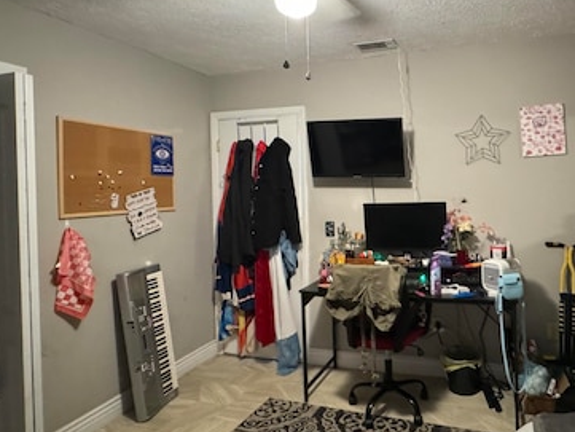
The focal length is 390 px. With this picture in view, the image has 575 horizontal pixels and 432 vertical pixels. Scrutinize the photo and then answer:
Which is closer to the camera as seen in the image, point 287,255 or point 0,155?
point 0,155

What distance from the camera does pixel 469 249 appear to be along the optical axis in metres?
2.63

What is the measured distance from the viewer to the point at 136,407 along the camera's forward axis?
2864mm

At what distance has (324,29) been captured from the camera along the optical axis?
241 centimetres

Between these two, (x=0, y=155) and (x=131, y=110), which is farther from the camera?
(x=131, y=110)

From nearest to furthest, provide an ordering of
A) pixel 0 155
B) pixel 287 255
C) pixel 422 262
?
pixel 0 155
pixel 422 262
pixel 287 255

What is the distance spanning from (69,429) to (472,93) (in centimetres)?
327

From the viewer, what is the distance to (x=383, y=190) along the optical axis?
2963 mm

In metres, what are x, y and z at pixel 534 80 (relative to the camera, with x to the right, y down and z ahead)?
(1.72, -0.95, 2.34)

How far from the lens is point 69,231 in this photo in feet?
8.57

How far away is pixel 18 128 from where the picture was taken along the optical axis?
214 centimetres

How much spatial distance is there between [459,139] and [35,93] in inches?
102

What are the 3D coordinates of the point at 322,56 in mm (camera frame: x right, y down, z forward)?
(304, -1242, 2945)

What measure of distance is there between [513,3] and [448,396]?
2493 mm

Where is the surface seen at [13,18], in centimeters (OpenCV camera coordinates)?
(-136, -105, 233)

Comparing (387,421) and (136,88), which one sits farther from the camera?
(136,88)

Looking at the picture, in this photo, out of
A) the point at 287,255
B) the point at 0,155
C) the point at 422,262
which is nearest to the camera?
the point at 0,155

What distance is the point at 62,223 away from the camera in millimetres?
2622

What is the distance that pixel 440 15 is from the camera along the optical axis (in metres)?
2.07

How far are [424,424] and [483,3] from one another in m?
2.46

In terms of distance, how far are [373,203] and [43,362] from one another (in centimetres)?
218

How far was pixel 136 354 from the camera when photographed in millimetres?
2871

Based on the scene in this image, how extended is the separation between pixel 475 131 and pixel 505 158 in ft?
0.96
